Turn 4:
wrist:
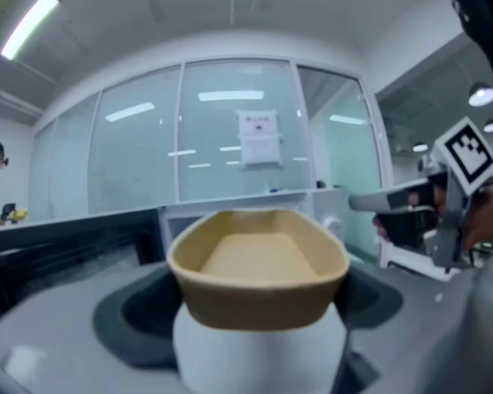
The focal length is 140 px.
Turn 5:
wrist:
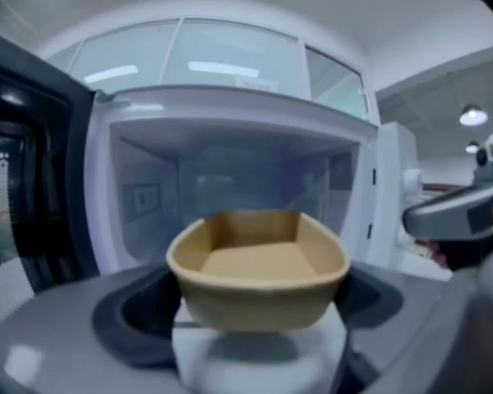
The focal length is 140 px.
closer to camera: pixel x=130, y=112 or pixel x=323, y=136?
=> pixel x=130, y=112
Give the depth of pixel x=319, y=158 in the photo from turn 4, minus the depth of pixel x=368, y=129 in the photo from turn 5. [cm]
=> 153
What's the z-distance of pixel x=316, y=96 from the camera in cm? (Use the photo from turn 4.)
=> 137
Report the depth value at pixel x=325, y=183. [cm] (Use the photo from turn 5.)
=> 21
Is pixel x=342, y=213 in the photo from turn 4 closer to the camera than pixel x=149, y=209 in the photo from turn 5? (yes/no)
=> No
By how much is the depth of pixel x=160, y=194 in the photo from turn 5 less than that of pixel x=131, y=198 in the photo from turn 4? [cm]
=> 77
